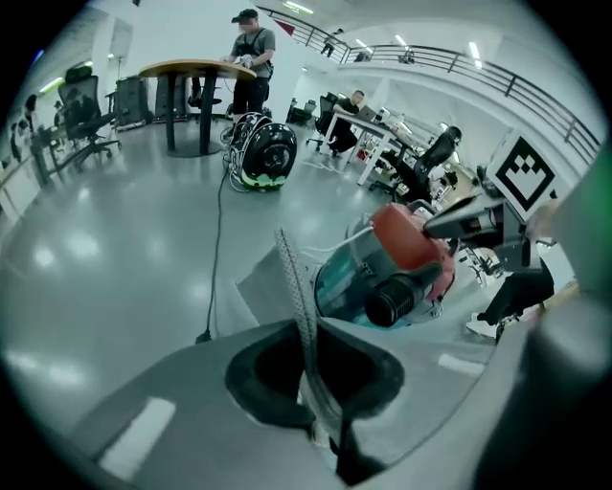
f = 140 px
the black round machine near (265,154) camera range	66.0 centimetres
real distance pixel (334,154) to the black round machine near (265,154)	235.2 centimetres
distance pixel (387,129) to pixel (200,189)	182.7 centimetres
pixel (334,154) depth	248.6 centimetres
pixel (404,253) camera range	20.5 centimetres
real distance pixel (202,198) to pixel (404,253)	89.6 centimetres
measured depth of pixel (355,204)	121.9 centimetres
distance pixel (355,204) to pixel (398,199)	100.9 centimetres
